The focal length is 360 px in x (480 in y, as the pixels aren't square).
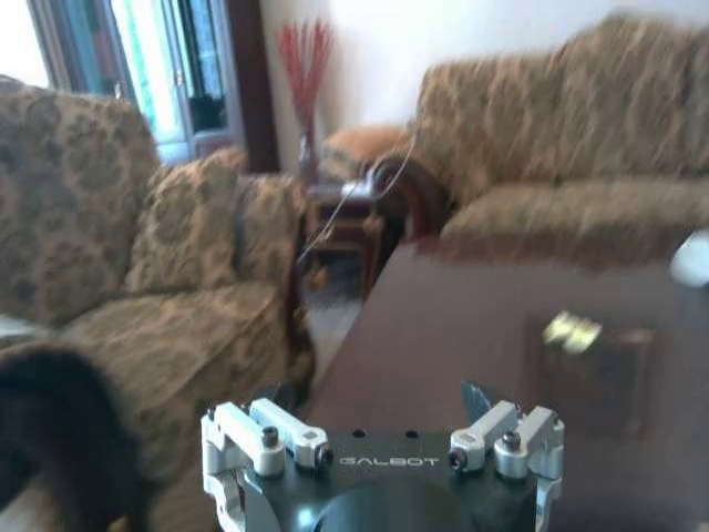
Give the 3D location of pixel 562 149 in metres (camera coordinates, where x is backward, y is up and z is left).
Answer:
(-1.801, 0.448, -1.033)

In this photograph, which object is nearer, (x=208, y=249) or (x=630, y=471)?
(x=630, y=471)

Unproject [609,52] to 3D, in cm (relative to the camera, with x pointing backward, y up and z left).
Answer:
(-171.2, 77.4, -121.4)

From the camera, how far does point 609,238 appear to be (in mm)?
955

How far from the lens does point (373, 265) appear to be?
5.874 ft

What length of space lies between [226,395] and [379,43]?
198.6 centimetres

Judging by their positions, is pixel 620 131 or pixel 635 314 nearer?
pixel 635 314

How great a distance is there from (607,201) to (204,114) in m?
2.380

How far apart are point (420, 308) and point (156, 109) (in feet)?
8.390

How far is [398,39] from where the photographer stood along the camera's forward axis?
7.400ft

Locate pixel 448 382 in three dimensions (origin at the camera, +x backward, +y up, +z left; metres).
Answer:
(-0.536, -0.130, -0.135)

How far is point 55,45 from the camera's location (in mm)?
2525

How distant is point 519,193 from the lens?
1682 mm

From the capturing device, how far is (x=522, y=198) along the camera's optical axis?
5.230 ft

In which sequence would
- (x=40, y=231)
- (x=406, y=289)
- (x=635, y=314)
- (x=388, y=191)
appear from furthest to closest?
1. (x=388, y=191)
2. (x=40, y=231)
3. (x=406, y=289)
4. (x=635, y=314)

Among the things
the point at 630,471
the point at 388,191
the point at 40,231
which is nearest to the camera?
the point at 630,471

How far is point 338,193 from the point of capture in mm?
1847

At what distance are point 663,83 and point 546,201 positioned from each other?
2.386 ft

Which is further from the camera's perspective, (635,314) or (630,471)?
(635,314)

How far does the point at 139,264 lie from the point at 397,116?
1.699m

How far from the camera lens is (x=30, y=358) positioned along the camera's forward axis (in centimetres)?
52.6

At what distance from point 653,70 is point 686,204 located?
2.203ft

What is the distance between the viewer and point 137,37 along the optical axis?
248.5 centimetres
